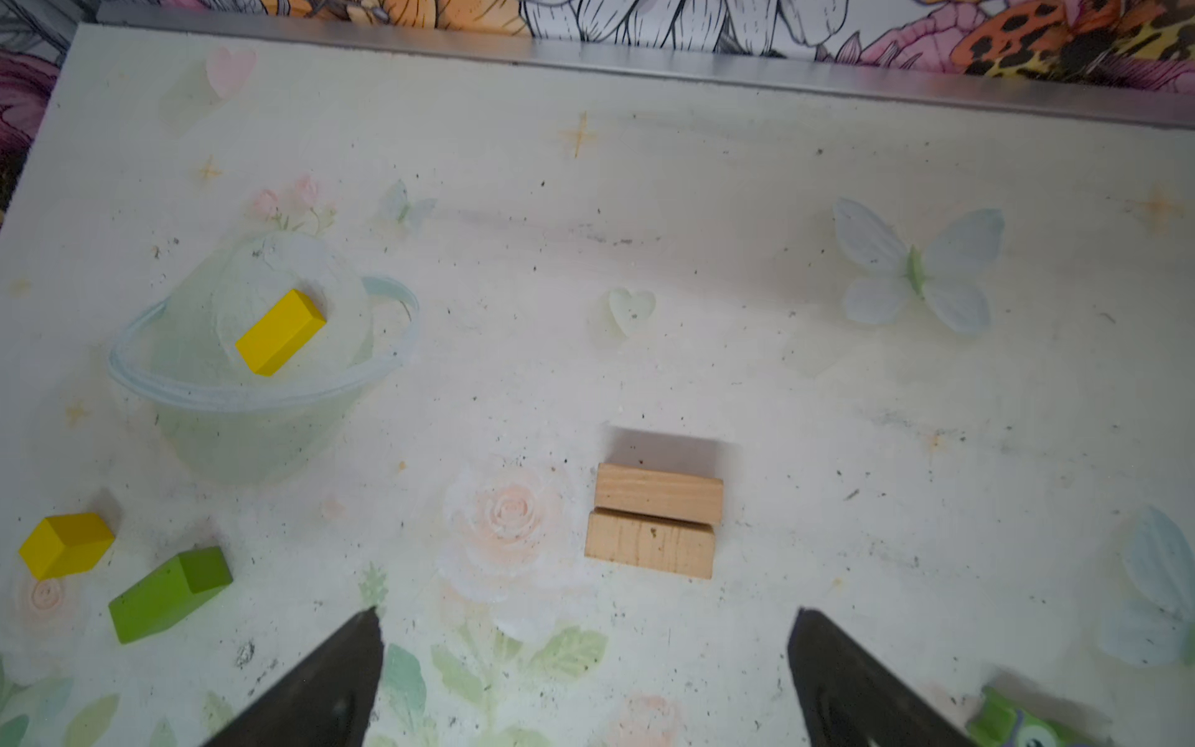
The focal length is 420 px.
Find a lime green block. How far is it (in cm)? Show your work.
Pixel: (188, 579)
Opposite edges: (152, 571), (185, 616)
Size in the image = √((185 − 152)² + (616 − 571)²) = 56 px
Actual size ≈ 3.6 cm
Depth = focal length × actual size ÷ size in the image = 420 × 3.6 ÷ 56 = 27.0 cm
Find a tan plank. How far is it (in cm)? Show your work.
Pixel: (670, 546)
Opposite edges: (587, 533), (713, 553)
Size in the image = √((713 − 587)² + (553 − 533)²) = 128 px
Actual size ≈ 7.4 cm
Depth = focal length × actual size ÷ size in the image = 420 × 7.4 ÷ 128 = 24.3 cm
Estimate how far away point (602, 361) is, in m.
0.295
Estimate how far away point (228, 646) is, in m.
0.303
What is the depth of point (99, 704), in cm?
31.0
